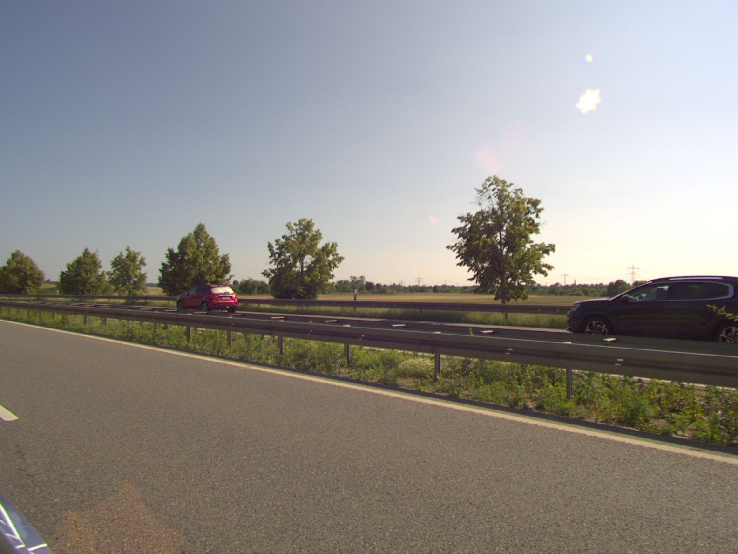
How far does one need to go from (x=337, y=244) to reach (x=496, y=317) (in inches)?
661

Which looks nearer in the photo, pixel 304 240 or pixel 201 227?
pixel 304 240

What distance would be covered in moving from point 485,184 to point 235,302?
44.9 feet

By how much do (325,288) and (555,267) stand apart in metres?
15.9

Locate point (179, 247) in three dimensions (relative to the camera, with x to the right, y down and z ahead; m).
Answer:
(-16.55, -2.51, 40.73)

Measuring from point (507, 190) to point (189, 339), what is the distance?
1643 cm

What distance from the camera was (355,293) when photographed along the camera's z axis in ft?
75.7

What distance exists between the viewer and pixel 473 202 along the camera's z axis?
22.9 m

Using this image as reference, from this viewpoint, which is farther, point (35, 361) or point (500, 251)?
point (500, 251)

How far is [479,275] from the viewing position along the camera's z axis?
21.5 meters

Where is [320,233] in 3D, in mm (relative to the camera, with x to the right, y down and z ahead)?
(-3375, -3000, 32647)

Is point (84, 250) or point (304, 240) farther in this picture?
point (84, 250)

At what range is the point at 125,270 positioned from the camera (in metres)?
51.6

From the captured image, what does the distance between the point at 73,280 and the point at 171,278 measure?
28.0 meters

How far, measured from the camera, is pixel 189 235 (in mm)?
40922

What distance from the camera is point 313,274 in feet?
102

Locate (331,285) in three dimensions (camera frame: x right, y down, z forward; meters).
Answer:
(-2.62, 0.58, 32.94)

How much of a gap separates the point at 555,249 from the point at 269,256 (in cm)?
1807

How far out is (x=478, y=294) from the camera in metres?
22.4

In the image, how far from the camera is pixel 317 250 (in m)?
32.5

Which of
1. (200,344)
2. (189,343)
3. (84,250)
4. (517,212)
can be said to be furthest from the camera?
(84,250)

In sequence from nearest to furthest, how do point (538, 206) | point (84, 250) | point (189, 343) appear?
point (189, 343)
point (538, 206)
point (84, 250)

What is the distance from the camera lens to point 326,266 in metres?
32.8
